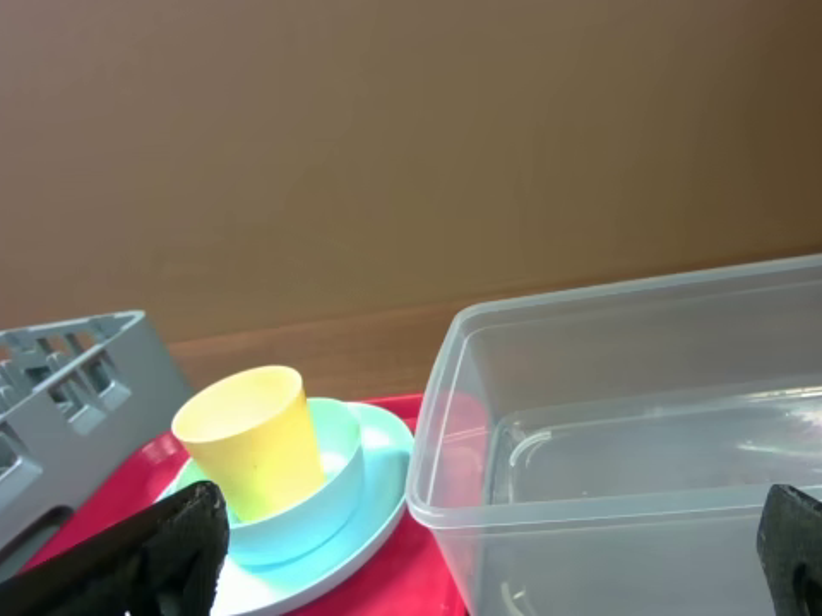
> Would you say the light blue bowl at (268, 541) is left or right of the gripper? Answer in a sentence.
The light blue bowl at (268, 541) is positioned to the gripper's left.
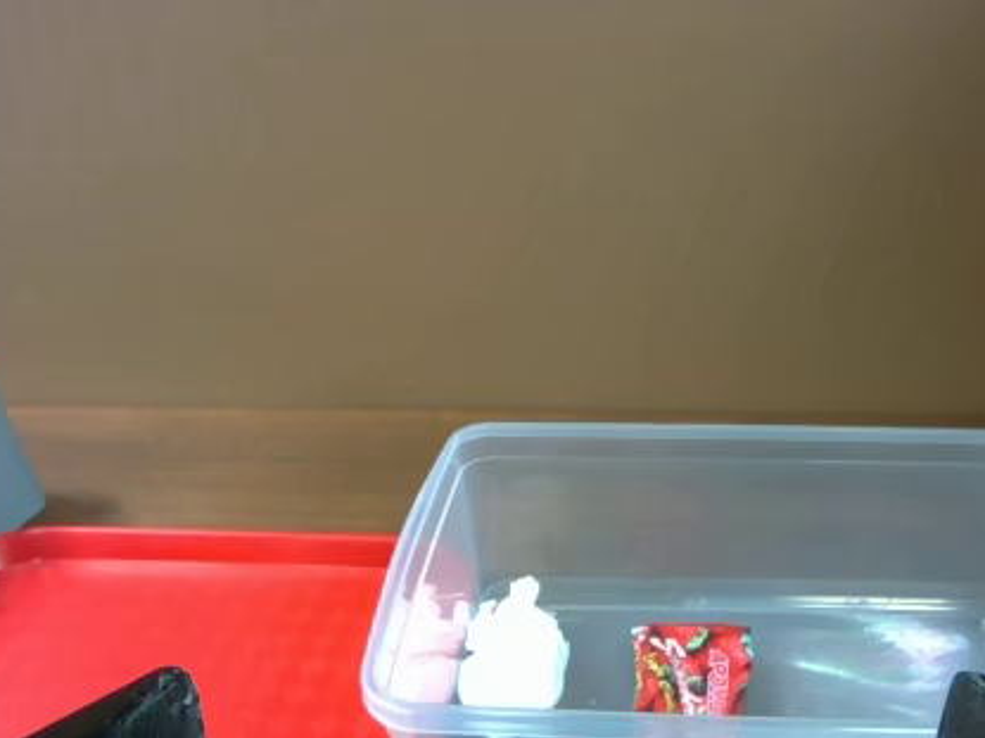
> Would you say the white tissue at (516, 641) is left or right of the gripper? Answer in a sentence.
The white tissue at (516, 641) is positioned to the gripper's left.
